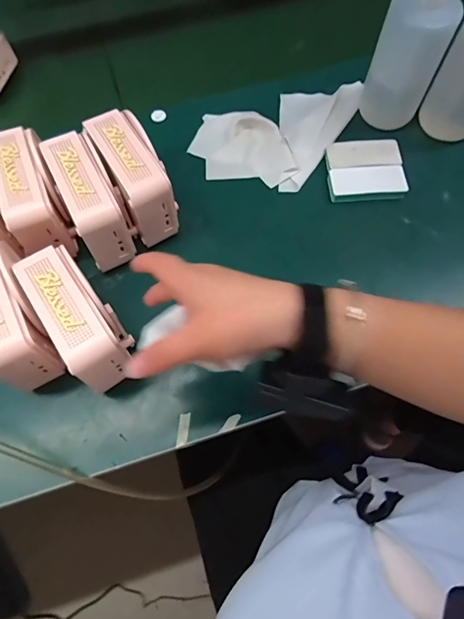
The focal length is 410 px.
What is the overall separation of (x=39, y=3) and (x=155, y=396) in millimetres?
710

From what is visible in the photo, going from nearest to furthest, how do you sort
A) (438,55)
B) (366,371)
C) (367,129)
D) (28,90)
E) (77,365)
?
(366,371)
(77,365)
(438,55)
(367,129)
(28,90)

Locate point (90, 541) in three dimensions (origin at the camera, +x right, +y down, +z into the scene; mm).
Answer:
(-210, 345, 616)

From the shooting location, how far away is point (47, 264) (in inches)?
14.76

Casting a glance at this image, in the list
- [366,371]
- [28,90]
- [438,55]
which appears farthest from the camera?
[28,90]

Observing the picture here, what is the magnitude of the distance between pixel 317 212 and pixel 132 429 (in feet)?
1.076

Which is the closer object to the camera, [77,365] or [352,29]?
[77,365]

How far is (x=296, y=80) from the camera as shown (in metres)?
0.587

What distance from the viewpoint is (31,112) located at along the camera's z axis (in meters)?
0.606

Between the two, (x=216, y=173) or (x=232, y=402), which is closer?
(x=232, y=402)

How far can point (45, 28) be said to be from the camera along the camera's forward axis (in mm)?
680

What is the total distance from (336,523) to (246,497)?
32.7cm

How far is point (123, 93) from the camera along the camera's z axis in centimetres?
60.1

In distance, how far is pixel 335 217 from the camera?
0.502 m

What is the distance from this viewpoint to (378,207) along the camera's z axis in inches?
19.74

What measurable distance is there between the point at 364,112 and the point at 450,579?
20.75 inches

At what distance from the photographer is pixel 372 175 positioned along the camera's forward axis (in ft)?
1.665

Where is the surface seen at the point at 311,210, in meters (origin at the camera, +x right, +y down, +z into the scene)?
(0.098, -0.122, 0.508)

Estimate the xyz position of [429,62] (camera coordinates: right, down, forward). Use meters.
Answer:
(0.229, -0.287, 0.481)

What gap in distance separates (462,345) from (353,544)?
153 mm

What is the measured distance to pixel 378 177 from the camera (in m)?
0.506

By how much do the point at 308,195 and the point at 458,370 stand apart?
0.300 metres

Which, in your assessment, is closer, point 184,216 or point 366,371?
point 366,371
